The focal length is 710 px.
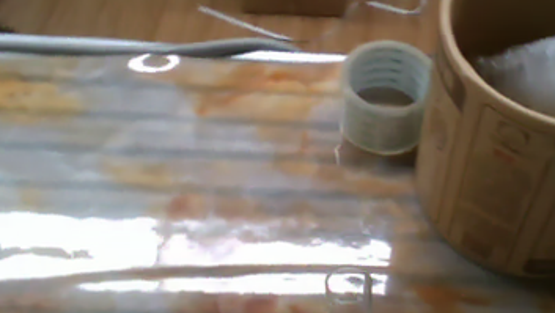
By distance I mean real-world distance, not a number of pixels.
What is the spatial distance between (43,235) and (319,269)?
0.240 m

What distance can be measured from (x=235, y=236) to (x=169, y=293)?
73 mm

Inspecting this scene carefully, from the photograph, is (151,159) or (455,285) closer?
(455,285)

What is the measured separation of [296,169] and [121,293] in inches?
7.38

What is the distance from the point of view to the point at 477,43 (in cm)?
58.9

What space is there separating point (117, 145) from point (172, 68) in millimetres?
105

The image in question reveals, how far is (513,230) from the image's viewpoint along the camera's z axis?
54.0 cm

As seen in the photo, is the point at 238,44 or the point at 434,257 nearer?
the point at 434,257

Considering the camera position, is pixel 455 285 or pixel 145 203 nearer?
pixel 455 285

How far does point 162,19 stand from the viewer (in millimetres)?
1992

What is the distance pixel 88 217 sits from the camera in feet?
2.141

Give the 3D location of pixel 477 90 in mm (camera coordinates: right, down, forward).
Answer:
(130, -43, 453)

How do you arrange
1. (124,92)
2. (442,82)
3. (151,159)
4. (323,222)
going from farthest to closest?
(124,92), (151,159), (323,222), (442,82)

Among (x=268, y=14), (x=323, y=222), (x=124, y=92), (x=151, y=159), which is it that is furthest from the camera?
(x=268, y=14)

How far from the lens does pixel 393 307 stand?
0.590 meters

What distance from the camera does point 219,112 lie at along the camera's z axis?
71.6cm

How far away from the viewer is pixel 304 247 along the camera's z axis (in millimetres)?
626

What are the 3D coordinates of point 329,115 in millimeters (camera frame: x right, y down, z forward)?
(52, -41, 710)

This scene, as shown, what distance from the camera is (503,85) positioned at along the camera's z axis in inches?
21.12

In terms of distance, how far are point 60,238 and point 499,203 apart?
1.223 feet

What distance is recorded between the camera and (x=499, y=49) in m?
0.600

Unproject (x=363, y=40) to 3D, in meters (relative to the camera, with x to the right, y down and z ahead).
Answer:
(0.233, -0.316, 1.906)

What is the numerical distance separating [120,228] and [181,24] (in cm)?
140.9
